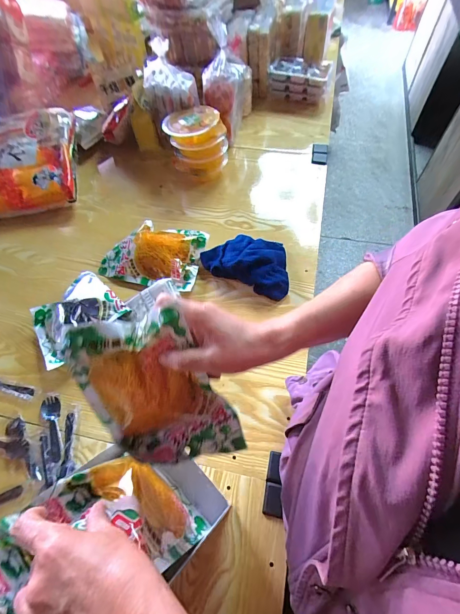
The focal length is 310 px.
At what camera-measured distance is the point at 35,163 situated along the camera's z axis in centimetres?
79.3

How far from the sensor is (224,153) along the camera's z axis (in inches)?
31.06

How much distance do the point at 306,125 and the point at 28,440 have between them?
1.06 meters

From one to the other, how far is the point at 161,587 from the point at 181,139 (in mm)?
801

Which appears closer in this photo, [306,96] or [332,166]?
[306,96]

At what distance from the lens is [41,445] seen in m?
0.50

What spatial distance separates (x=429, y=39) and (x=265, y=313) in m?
2.48

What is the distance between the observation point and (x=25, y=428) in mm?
517

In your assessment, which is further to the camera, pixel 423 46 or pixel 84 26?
pixel 423 46

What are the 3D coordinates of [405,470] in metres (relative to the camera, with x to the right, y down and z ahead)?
(0.082, 0.076, 0.144)

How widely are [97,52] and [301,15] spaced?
787 millimetres

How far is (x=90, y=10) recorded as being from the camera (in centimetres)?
109.3

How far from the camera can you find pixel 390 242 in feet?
5.60

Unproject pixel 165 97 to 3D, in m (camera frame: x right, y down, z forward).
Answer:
(-0.171, -0.550, 0.813)

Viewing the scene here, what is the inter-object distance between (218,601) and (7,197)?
0.89 m

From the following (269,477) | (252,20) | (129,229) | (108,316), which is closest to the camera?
(269,477)

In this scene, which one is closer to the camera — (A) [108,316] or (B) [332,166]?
(A) [108,316]

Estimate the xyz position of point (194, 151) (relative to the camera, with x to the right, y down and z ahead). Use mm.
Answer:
(-86, -378, 753)

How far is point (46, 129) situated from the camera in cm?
82.5

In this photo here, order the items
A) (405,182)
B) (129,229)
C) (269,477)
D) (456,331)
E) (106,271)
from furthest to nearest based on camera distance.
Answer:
(405,182), (129,229), (106,271), (269,477), (456,331)

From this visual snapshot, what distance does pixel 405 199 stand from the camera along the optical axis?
193.2 centimetres

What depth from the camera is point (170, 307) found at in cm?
29.7

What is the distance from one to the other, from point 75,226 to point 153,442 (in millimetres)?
624
